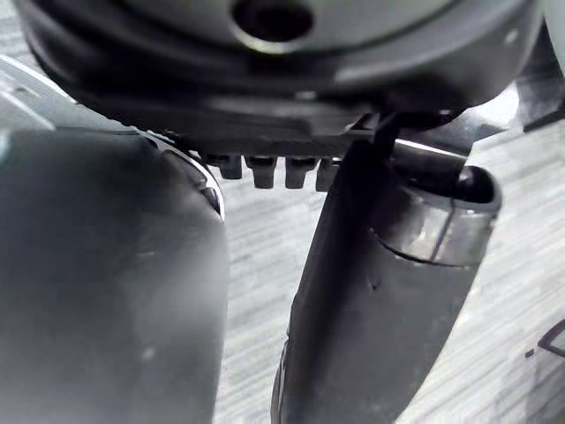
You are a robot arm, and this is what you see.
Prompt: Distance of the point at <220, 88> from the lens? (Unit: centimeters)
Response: 4.7

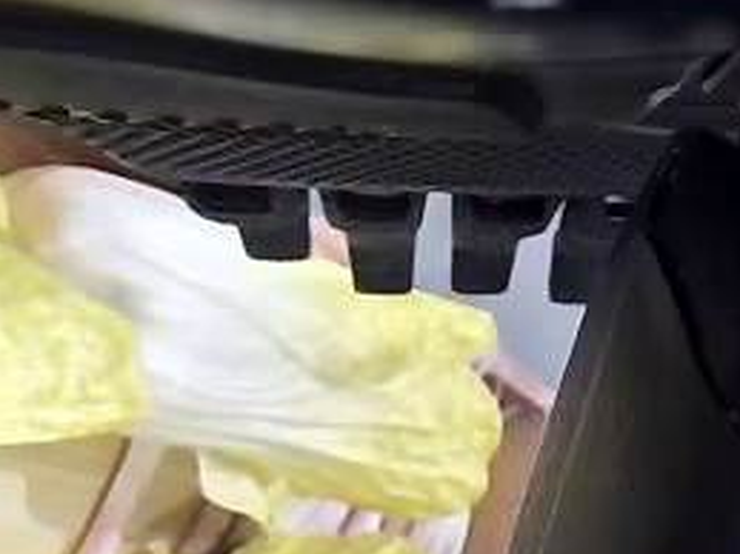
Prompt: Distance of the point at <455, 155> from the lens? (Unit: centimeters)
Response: 8.0

